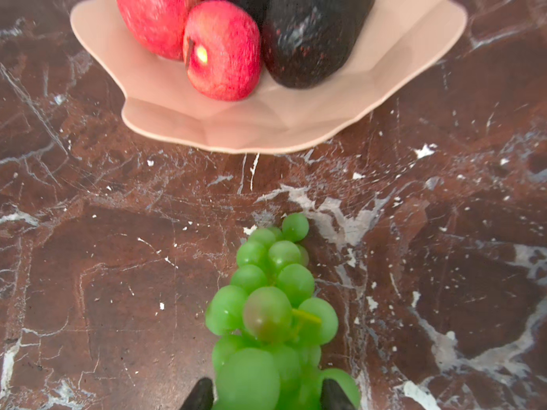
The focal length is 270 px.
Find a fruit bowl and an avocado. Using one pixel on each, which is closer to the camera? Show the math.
Fruit bowl: at (282, 121), depth ≈ 19.6 cm
Avocado: at (311, 30), depth ≈ 16.4 cm
Depths: 16.4 < 19.6
Closer: avocado
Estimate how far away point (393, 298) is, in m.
0.18
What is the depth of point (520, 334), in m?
0.17
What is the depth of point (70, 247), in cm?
23.0
